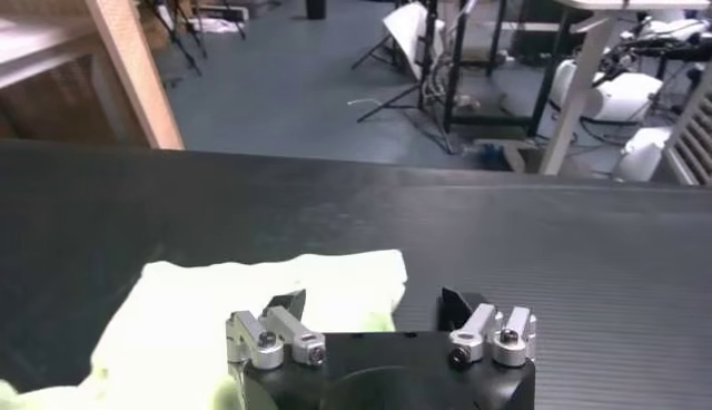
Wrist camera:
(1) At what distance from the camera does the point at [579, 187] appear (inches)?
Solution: 12.2 inches
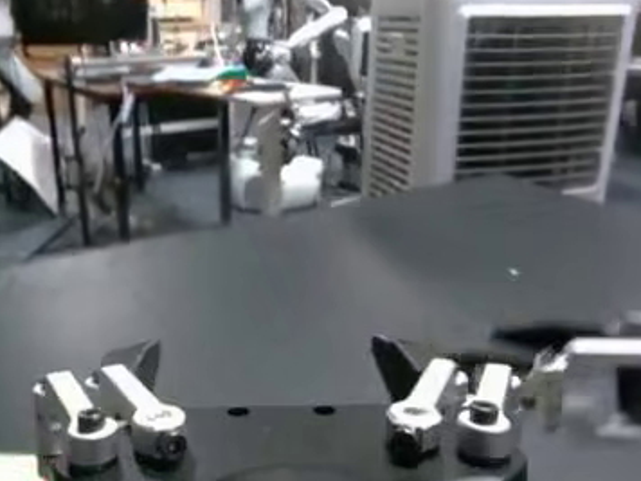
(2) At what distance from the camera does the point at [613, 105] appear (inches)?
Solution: 58.9 inches
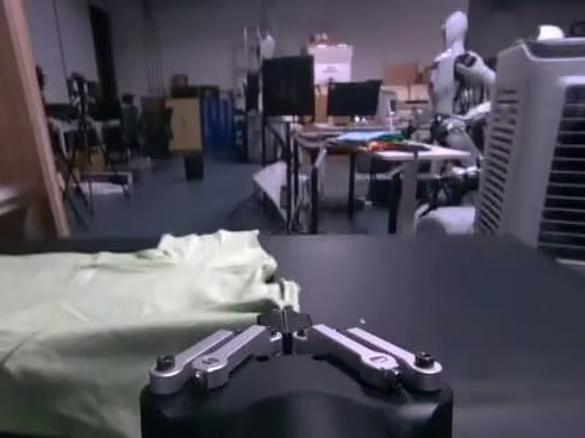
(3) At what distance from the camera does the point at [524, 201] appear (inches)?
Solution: 42.2 inches
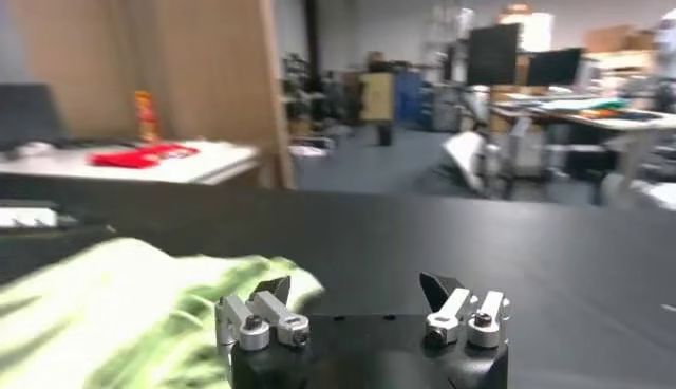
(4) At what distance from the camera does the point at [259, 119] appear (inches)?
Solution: 61.1 inches
